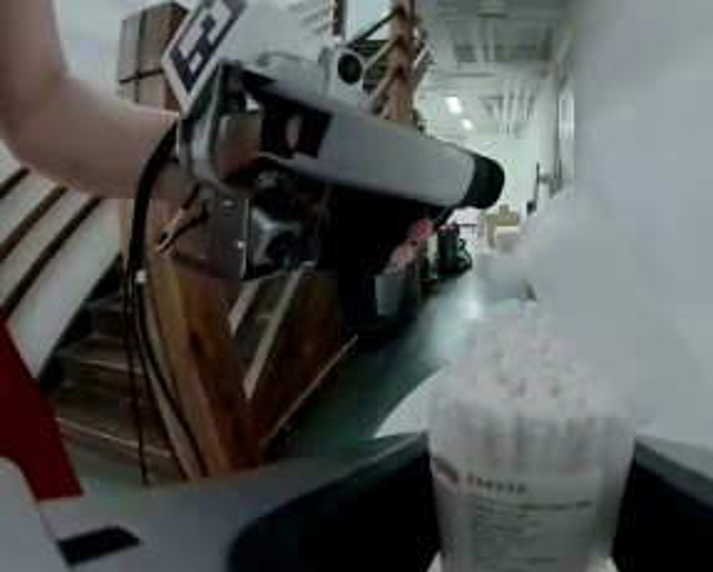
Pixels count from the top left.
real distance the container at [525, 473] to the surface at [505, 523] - 14 mm
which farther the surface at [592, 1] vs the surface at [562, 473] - the surface at [592, 1]
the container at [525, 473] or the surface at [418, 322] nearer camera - the container at [525, 473]
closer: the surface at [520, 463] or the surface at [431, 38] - the surface at [520, 463]
